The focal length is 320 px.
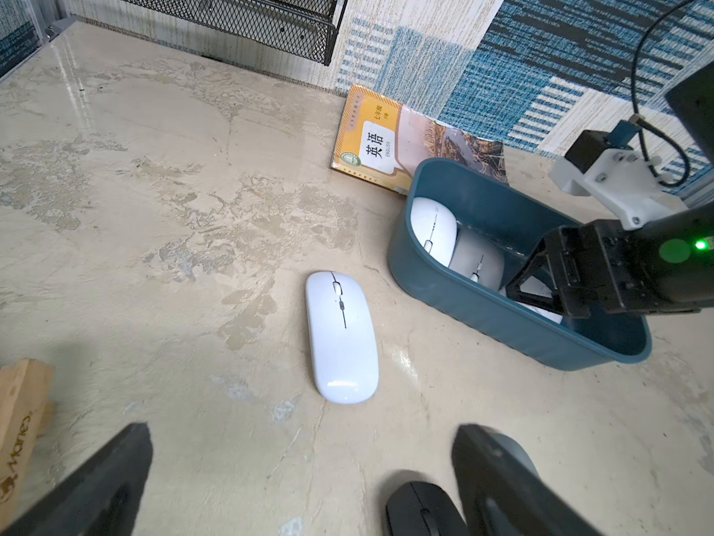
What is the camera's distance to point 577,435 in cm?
32.9

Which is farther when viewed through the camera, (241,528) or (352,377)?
(352,377)

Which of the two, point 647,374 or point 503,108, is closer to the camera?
point 647,374

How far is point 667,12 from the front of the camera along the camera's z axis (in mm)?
508

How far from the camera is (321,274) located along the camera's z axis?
0.978ft

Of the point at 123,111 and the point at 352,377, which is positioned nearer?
the point at 352,377

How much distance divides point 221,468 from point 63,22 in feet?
1.891

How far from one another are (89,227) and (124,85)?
0.706 feet

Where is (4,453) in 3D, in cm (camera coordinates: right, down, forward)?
(-16.4, 8.2, 12.6)

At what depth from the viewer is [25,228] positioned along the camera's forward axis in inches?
8.90

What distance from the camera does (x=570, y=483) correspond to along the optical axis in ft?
0.982

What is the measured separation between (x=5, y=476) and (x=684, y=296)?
39.5cm

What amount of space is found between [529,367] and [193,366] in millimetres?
315

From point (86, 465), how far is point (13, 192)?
313mm

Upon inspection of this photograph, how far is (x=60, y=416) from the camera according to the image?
180 mm

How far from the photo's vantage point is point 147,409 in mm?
202

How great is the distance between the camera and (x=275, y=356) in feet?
0.838

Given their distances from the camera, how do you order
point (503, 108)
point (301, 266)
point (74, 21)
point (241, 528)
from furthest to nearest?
point (503, 108) → point (74, 21) → point (301, 266) → point (241, 528)

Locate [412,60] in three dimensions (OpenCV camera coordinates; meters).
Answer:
(0.083, -0.304, 0.510)

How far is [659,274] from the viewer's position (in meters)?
0.254

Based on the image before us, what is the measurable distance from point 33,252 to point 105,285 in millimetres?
65

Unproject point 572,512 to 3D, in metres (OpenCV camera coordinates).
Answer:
(0.041, 0.044, 0.072)

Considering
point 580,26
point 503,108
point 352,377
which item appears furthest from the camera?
point 503,108
